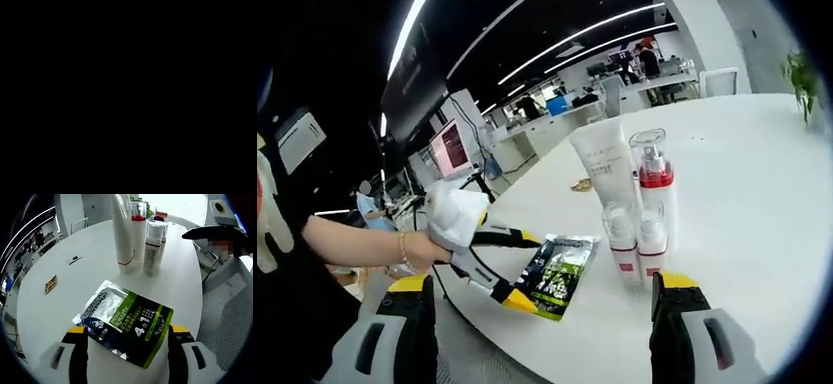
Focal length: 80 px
Q1. whats closer to the camera the flat sachet seen at x=126, y=322 or the spot at pixel x=195, y=298
Reply in plain English.
A1. The flat sachet seen at x=126, y=322, by the look of it.

Q2. What's the distance from my viewpoint to the spot at pixel x=194, y=272? Tell me briefly.
A2. Maybe 8.3 inches.

Q3. If I'm looking through this camera, how far away is the spot at pixel x=177, y=320? Answer in a sentence.
A3. It's 5.2 inches away.

Q4. Camera-wise, the spot at pixel x=136, y=251 or the spot at pixel x=102, y=247, which is closer? Answer in a sentence.
A4. I'd say the spot at pixel x=136, y=251.

Q5. What is the distance between the camera and the spot at pixel x=152, y=272? Tell me briefly.
A5. Estimated at 7.4 inches.

Q6. how far is the spot at pixel x=152, y=272 from the flat sachet seen at x=126, y=322 in real life
Tell me briefly.
A6. roughly 4.9 inches

Q7. What is the Euclidean distance between the spot at pixel x=195, y=298 and the spot at pixel x=194, y=272? Answer in a sentence.
A7. That's roughly 4.4 inches.

